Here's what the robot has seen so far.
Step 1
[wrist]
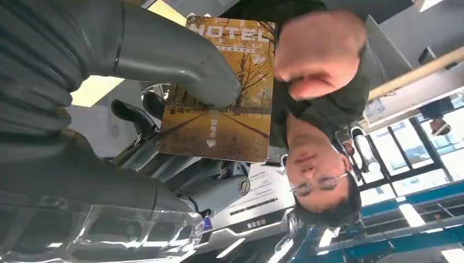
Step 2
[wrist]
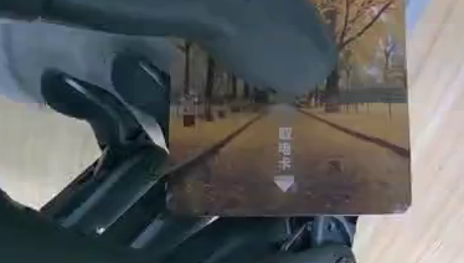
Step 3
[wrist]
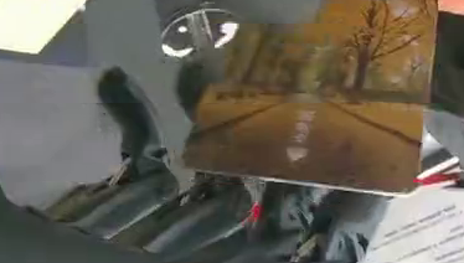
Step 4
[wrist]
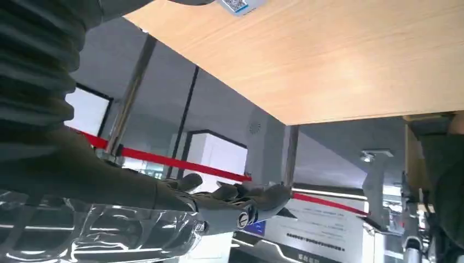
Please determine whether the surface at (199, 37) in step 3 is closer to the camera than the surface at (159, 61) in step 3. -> Nope
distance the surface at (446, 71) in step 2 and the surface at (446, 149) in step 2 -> 4 cm or so.
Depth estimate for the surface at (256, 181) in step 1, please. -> 778 cm.
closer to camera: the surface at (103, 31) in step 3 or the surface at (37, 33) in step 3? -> The surface at (37, 33) in step 3 is nearer.
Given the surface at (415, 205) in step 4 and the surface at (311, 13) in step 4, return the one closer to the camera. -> The surface at (311, 13) in step 4 is the nearer one.
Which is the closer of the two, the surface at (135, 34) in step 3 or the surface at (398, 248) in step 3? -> The surface at (135, 34) in step 3 is in front.
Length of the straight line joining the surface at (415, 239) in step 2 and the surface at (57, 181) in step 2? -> About 16 cm.
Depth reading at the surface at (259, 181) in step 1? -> I'd estimate 773 cm.
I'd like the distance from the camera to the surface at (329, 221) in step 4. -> That's 699 cm.
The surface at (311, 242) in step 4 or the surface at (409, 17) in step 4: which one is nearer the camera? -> It looks like the surface at (409, 17) in step 4 is nearer.
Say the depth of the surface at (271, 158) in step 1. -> The depth is 369 cm.
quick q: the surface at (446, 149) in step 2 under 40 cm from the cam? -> Yep
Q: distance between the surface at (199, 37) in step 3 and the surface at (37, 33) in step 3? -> About 157 cm apart.
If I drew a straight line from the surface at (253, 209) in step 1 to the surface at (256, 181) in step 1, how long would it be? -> It's about 89 cm.
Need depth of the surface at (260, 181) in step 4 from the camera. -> 142 cm.
